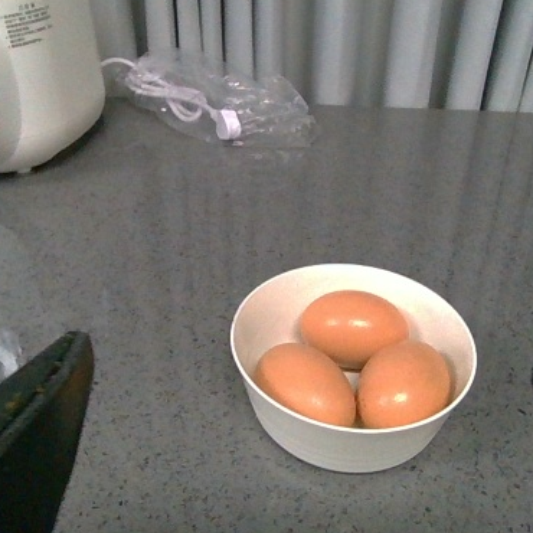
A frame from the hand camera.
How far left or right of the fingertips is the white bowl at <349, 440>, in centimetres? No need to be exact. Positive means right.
3

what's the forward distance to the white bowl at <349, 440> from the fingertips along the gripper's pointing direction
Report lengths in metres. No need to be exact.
0.09

